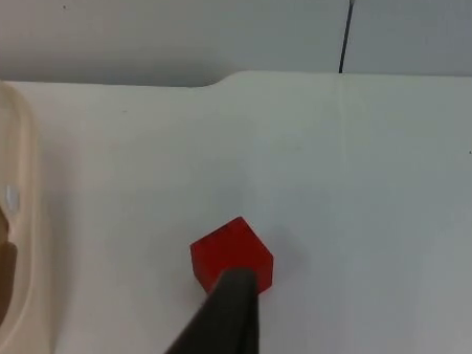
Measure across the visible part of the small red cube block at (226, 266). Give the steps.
True size ≈ 6.3 cm
Edges: (200, 282), (264, 246)
Apparent size = √((264 − 200)² + (282 − 246)²) = 73 px
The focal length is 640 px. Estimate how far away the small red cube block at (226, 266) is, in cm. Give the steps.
Distance from the camera = focal length × true size / apparent size = 640 × 6.3 / 73 = 55.2 cm
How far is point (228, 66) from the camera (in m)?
0.718
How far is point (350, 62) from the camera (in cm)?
71.5
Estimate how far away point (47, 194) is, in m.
0.603
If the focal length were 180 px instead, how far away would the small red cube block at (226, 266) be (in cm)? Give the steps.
Distance from the camera = focal length × true size / apparent size = 180 × 6.3 / 73 = 15.5 cm
